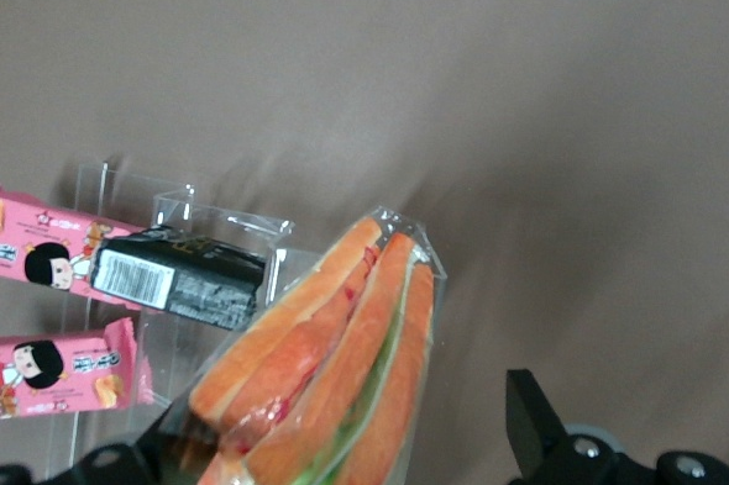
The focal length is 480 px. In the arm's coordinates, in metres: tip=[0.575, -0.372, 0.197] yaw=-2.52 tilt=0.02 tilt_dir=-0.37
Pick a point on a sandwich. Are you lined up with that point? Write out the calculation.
Sandwich: at (335, 372)
Going straight down, the gripper lands at: (370, 374)
Offset right in the picture ≈ -0.007 m
Offset up in the picture ≈ 0.012 m
Picture right, in the arm's axes = (cos(yaw), sin(yaw)) = (cos(-2.52), sin(-2.52)) = (-0.813, -0.582)
Picture up, in the arm's axes = (-sin(yaw), cos(yaw)) = (0.582, -0.813)
Move = offset right × picture right + offset up × picture up = -0.007 × (-0.813, -0.582) + 0.012 × (0.582, -0.813) = (0.013, -0.006) m
Goal = tip + move = (0.575, -0.372) + (0.013, -0.006) = (0.588, -0.378) m
Distance to move = √(0.013² + (-0.006)²) = 0.014 m
Lined up (within 0.02 m)? 0.014 < 0.02, so yes
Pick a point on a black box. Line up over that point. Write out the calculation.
Black box: at (181, 272)
Going straight down, the gripper lands at: (370, 374)
Offset right in the picture ≈ -0.089 m
Offset up in the picture ≈ 0.021 m
Picture right, in the arm's axes = (cos(yaw), sin(yaw)) = (cos(-2.52), sin(-2.52)) = (-0.813, -0.582)
Picture up, in the arm's axes = (-sin(yaw), cos(yaw)) = (0.582, -0.813)
Move = offset right × picture right + offset up × picture up = -0.089 × (-0.813, -0.582) + 0.021 × (0.582, -0.813) = (0.085, 0.035) m
Goal = tip + move = (0.575, -0.372) + (0.085, 0.035) = (0.660, -0.337) m
Distance to move = √(0.085² + 0.035²) = 0.092 m
Lined up before moving (within 0.02 m)? 0.092 ≥ 0.02, so no
